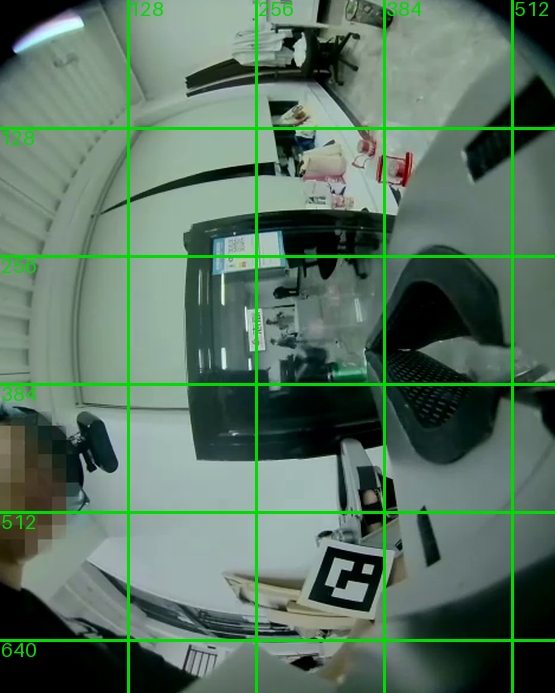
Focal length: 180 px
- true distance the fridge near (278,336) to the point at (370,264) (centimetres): 20
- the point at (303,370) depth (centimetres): 25
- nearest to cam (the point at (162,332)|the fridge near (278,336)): fridge near (278,336)
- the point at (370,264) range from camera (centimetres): 26
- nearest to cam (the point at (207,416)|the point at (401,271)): point at (401,271)
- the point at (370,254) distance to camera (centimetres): 26
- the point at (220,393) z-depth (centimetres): 25
